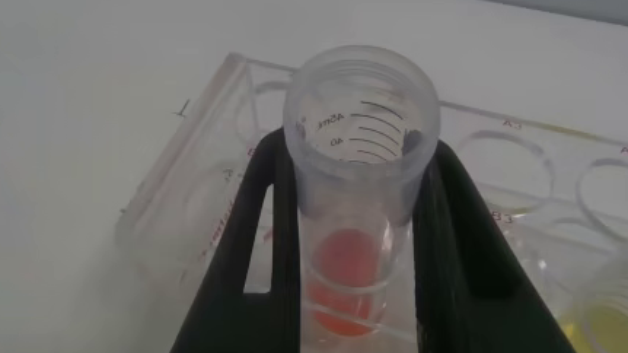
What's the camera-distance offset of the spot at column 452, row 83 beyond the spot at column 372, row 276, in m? 0.133 m
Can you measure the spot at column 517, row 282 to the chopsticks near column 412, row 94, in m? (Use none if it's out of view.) none
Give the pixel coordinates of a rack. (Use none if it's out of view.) column 214, row 177
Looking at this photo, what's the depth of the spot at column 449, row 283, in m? 0.084 m
